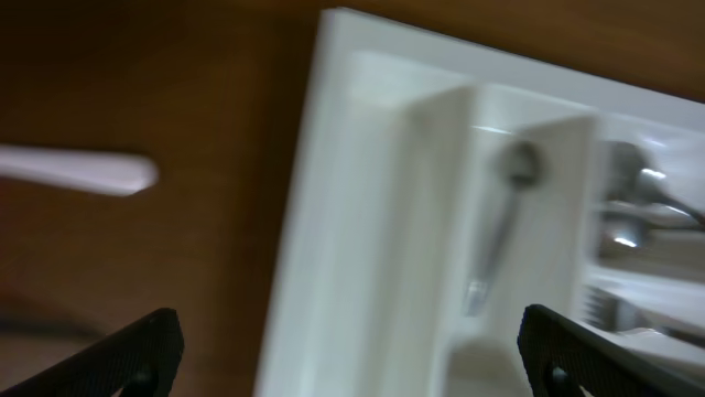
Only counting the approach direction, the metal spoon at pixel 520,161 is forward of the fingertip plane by 171 millimetres.
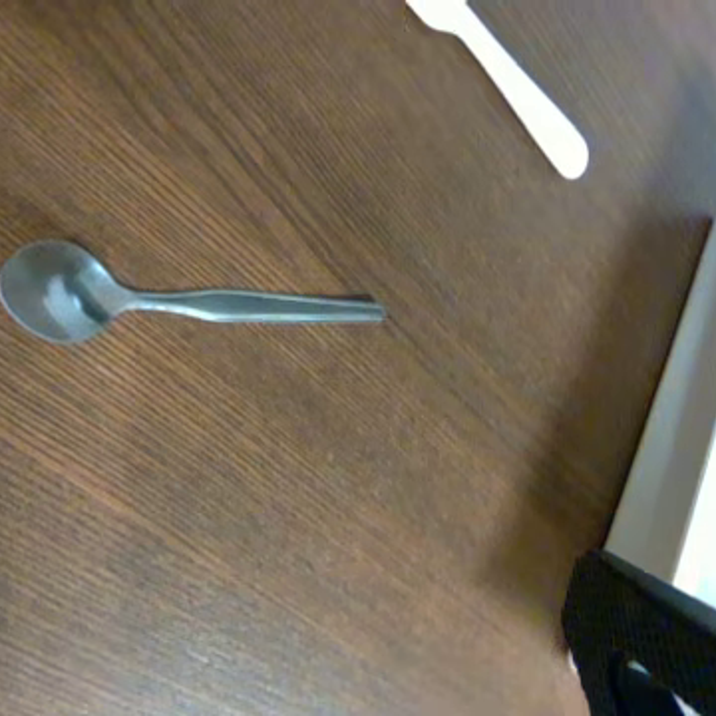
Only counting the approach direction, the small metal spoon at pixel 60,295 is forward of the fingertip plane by 96 millimetres.
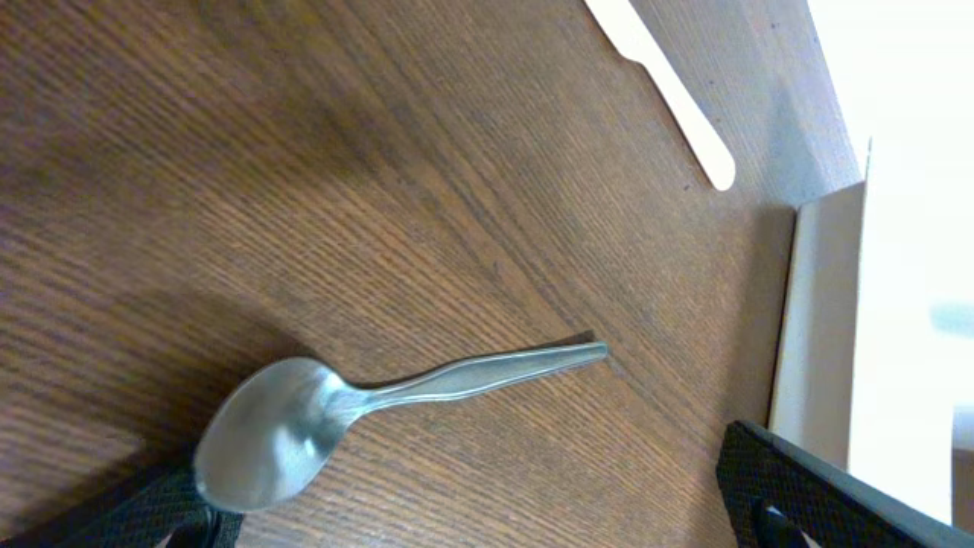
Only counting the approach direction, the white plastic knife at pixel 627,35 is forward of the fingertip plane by 159 millimetres.
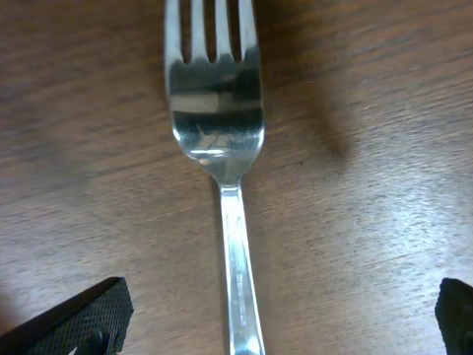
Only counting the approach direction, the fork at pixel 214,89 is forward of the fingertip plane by 21 millimetres.
